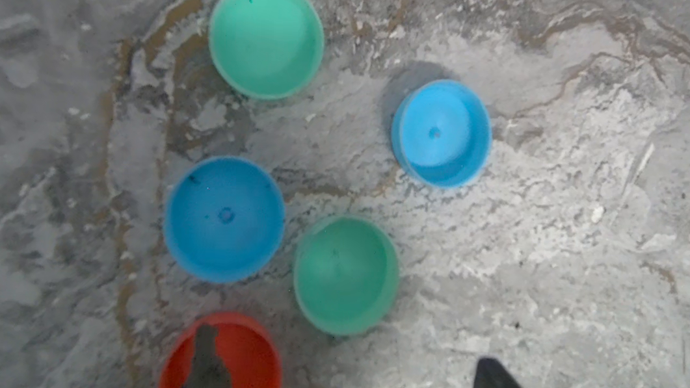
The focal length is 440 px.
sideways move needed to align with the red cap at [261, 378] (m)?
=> 0.021 m to the left
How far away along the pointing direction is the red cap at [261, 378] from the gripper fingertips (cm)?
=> 0.5 cm
